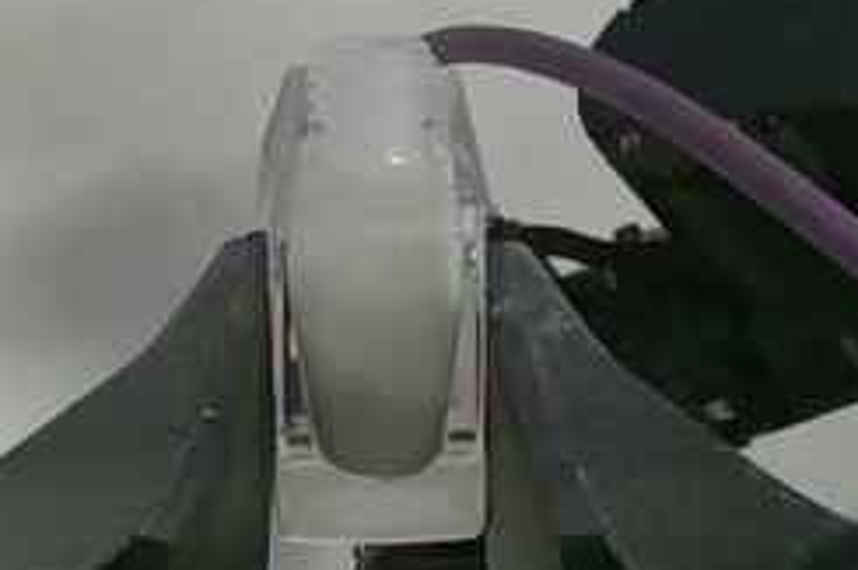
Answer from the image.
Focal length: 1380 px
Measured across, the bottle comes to 2.0 cm.
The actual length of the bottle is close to 5.0 cm.
